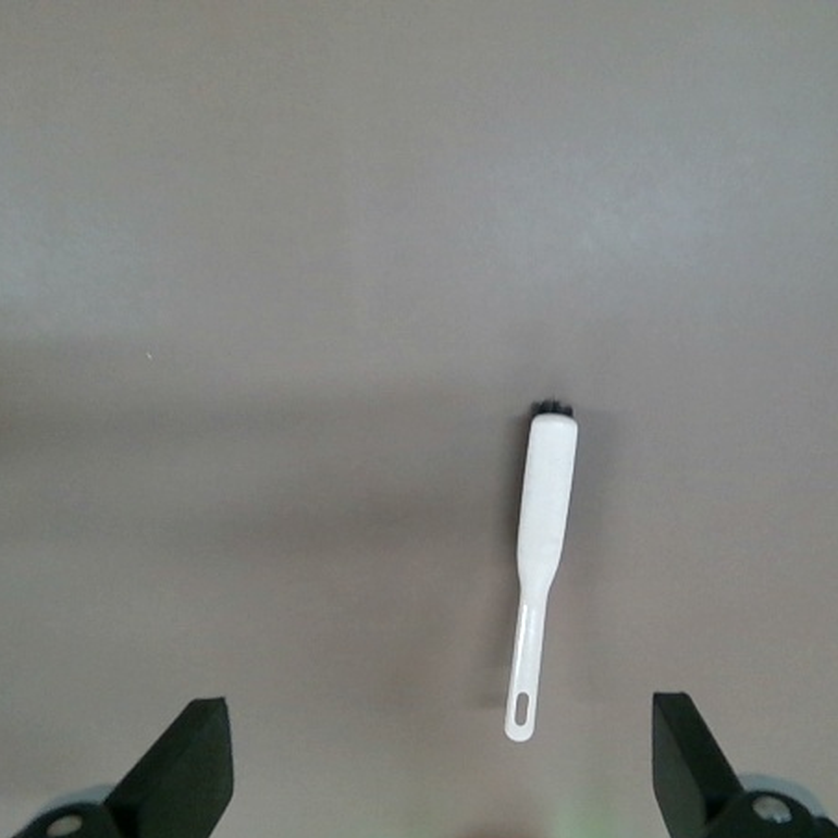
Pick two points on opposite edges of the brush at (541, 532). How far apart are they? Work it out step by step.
True size ≈ 30.2 cm
Edge pixels: (517, 741), (555, 412)
Size in pixels = √((555 − 517)² + (741 − 412)²) = 331 px
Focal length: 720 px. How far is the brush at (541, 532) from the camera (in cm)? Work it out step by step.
Distance = focal length × true size ÷ size in pixels = 720 × 30.2 ÷ 331 = 65.7 cm
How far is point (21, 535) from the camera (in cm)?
67.7
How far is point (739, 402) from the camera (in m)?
0.626
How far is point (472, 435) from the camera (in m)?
0.641
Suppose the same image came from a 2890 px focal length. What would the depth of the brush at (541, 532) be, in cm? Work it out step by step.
Distance = focal length × true size ÷ size in pixels = 2890 × 30.2 ÷ 331 = 263.7 cm
